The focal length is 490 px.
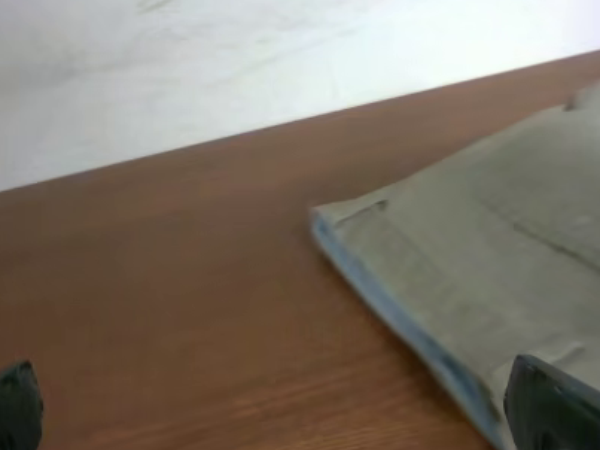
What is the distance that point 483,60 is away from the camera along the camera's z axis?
2.044 ft

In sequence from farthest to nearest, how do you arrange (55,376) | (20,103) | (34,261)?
1. (20,103)
2. (34,261)
3. (55,376)

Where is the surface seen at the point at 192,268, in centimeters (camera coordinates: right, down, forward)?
(-9.0, 3.6, 40.0)

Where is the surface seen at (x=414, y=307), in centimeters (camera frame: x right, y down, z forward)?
(7.3, 5.3, 31.5)

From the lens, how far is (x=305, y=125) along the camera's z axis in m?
0.601

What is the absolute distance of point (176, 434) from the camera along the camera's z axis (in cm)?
27.5

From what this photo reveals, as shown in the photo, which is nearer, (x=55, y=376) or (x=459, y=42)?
(x=55, y=376)

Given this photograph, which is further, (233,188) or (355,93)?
(355,93)

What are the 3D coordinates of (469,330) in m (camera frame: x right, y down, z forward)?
(0.100, 0.062, 0.291)

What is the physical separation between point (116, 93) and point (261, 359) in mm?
400

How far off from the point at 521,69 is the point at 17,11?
1.985ft

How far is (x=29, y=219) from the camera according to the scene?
0.519 metres

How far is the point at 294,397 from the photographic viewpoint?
11.17 inches

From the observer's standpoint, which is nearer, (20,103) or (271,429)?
(271,429)

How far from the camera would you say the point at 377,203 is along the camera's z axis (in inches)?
16.33

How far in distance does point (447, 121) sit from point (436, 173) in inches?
5.45

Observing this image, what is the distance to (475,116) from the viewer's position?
21.28 inches

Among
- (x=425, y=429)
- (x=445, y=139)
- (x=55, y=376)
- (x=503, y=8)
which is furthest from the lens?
(x=503, y=8)

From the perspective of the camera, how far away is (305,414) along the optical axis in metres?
0.273

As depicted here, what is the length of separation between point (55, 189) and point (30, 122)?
0.278 feet

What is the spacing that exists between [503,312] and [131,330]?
9.96 inches

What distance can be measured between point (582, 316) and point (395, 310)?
10.5cm

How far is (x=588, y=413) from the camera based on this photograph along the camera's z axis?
0.241 feet
